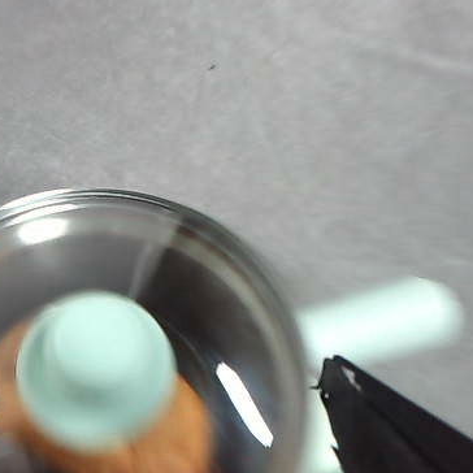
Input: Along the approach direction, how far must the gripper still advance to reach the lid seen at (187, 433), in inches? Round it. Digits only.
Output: 3
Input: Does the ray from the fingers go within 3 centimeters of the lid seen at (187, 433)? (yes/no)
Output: no
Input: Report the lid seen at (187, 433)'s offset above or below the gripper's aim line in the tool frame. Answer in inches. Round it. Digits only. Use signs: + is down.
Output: 3
